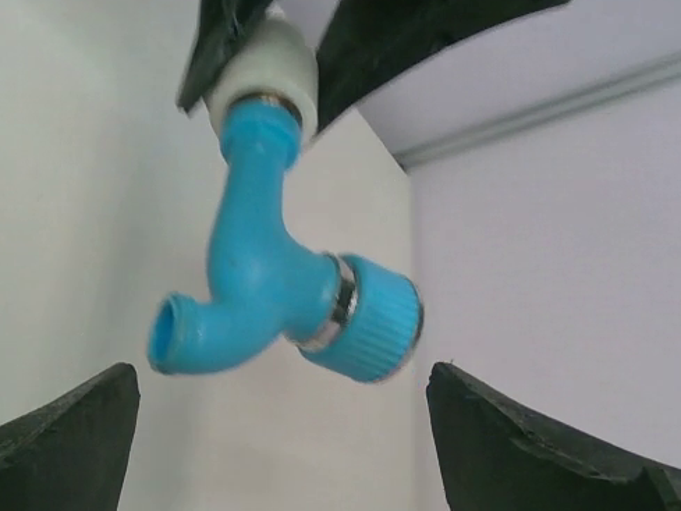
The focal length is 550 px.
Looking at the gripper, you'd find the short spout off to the left in this shot.
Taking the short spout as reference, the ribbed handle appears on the right side in the photo.
